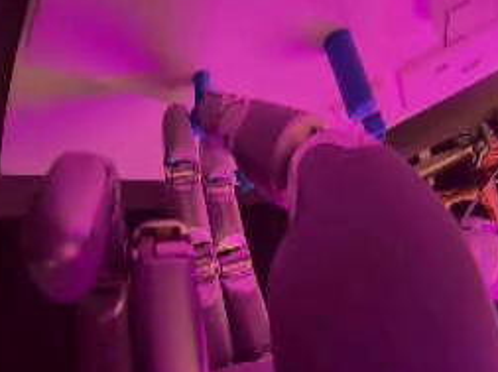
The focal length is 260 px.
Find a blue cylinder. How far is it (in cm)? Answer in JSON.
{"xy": [359, 101], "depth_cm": 12.2}
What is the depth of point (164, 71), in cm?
11.7
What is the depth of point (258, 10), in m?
0.108
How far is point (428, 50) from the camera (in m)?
0.182
